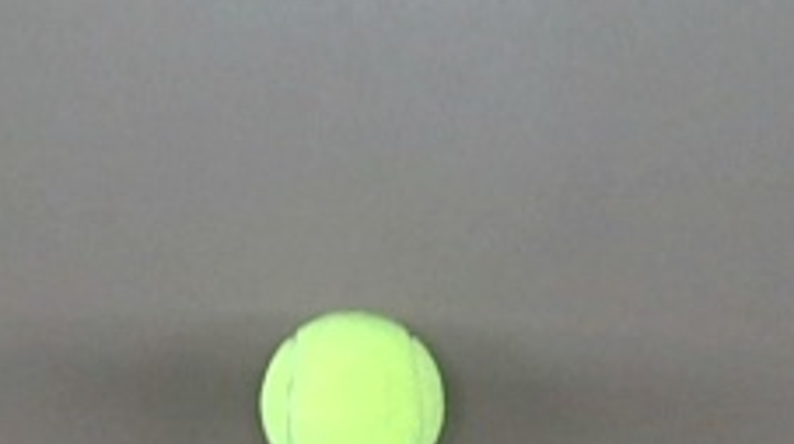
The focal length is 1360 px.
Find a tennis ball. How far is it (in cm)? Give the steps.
Position in the image: (351, 386)
Endpoints: (260, 403), (442, 403)
Apparent size = 442 − 260 = 182 px
Actual size ≈ 6.4 cm
Distance from the camera = focal length × actual size / apparent size = 1360 × 6.4 / 182 = 47.8 cm
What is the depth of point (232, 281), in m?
0.519
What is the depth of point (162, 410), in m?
0.528
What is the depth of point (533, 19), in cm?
49.7
